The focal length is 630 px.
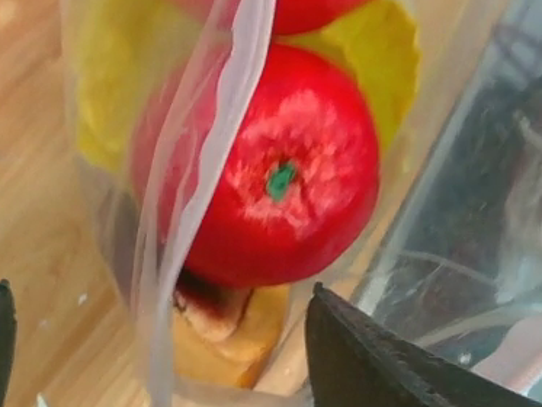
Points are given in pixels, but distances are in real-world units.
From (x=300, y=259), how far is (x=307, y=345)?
3.3 centimetres

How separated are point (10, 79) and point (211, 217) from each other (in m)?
0.27

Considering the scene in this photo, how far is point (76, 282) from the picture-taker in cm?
35.0

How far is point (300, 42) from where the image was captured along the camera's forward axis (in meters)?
0.19

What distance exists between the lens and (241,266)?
0.568 ft

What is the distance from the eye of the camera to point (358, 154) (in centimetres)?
17.5

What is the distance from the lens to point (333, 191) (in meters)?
0.17

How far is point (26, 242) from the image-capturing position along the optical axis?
0.35m

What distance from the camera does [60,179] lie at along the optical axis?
1.213ft

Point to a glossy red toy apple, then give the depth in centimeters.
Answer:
[281, 169], 16.8 centimeters

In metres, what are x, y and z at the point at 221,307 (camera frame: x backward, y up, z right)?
(-0.196, -0.033, -0.016)

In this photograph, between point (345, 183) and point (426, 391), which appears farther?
point (345, 183)

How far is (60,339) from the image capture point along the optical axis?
335 mm

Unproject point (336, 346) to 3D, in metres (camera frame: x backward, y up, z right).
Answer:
(-0.126, -0.028, 0.012)

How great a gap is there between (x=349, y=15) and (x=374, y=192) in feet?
0.18

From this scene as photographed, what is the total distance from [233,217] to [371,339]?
0.06m
